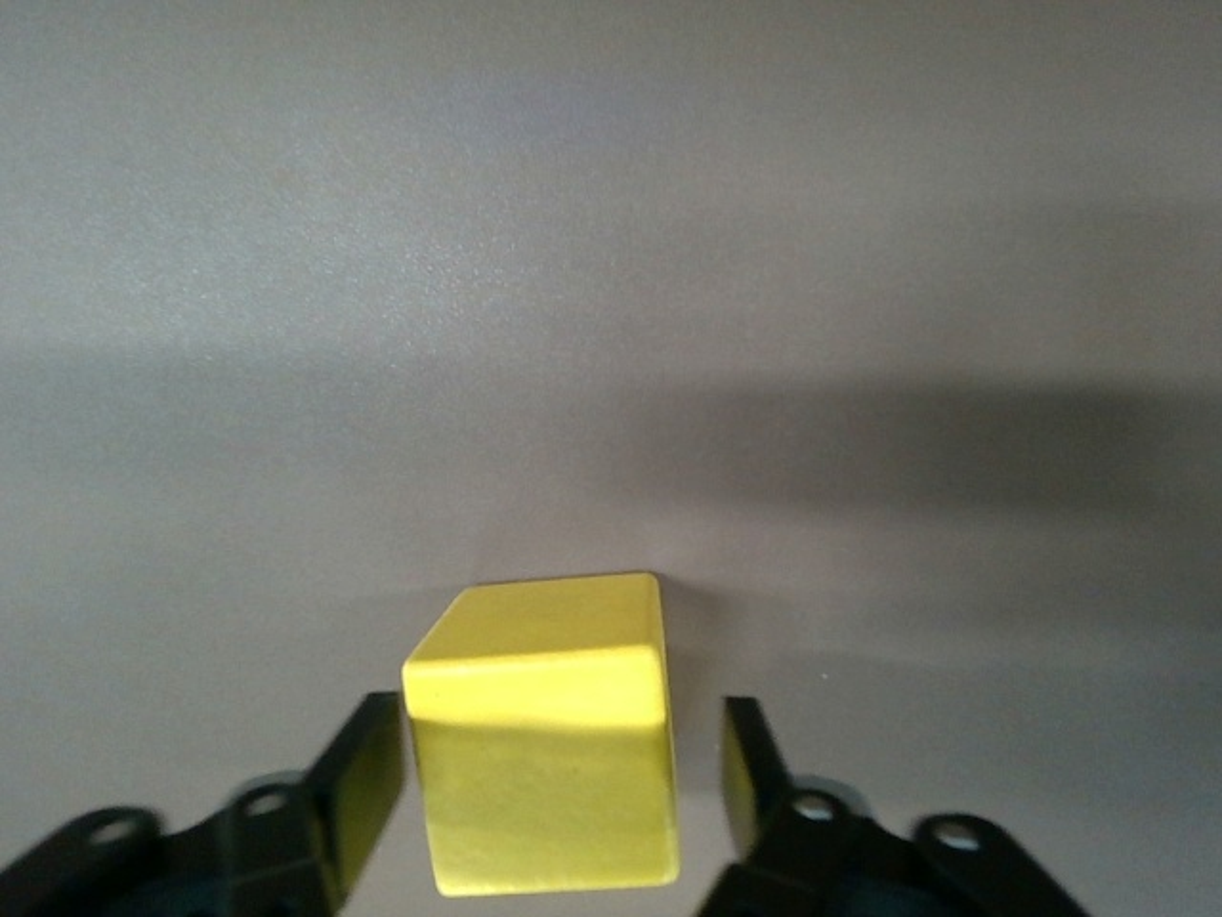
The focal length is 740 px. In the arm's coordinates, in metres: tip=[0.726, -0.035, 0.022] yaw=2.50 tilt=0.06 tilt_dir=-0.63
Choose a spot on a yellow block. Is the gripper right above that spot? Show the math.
Yellow block: pixel (537, 679)
Spot straight below the gripper: (567, 730)
Gap right in the image ≈ -0.002 m
Gap up in the image ≈ 0.022 m
Image right, in the arm's axes = (cos(yaw), sin(yaw)) = (cos(2.50), sin(2.50)) = (-0.801, 0.598)
Image up, in the arm's axes = (-sin(yaw), cos(yaw)) = (-0.598, -0.801)
Move = gap right · image right + gap up · image up = -0.002 · (-0.801, 0.598) + 0.022 · (-0.598, -0.801) = (-0.012, -0.019) m
Goal = tip + move = (0.726, -0.035) + (-0.012, -0.019) = (0.714, -0.054) m
Length of the move = √((-0.012)² + (-0.019)²) = 0.022 m
Lined up (within 0.02 m)? 0.022 ≥ 0.02, so no
